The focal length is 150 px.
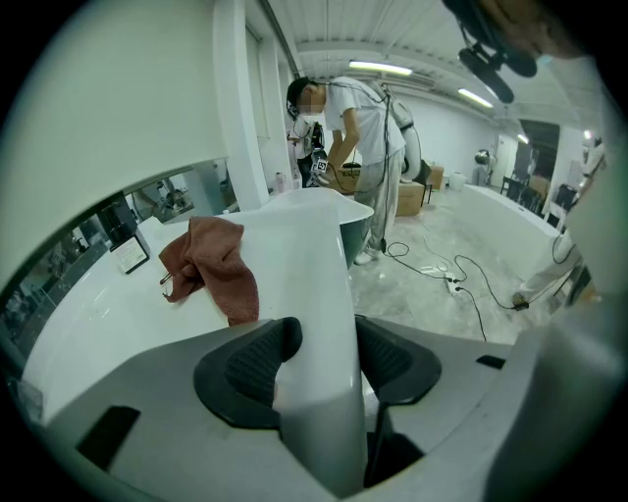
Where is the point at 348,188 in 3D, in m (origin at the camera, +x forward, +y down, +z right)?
(2.666, -1.142, 0.588)

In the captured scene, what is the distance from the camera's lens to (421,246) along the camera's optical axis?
1390mm

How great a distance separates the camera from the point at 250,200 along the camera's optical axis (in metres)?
1.082

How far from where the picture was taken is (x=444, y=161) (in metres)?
2.939

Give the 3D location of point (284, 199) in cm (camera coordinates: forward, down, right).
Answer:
(132.9, -46.3, -31.3)

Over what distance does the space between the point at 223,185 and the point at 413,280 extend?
3.412 meters

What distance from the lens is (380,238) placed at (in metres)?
1.172

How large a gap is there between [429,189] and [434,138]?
5.750 ft

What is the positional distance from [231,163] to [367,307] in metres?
1.403

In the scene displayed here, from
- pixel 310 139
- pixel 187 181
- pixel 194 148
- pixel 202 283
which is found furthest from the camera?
pixel 310 139

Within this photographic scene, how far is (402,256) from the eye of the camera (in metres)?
1.308

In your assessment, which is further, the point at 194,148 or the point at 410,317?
the point at 410,317

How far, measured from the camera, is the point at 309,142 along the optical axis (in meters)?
1.807

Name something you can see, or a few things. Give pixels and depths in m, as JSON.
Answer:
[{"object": "red-brown cloth", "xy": [211, 265], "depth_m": 0.136}]

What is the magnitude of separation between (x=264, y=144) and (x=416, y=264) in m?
2.149

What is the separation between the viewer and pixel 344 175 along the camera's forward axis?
251.9 cm

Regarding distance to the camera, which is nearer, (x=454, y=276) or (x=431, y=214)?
(x=454, y=276)

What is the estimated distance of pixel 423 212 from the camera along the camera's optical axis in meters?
2.014
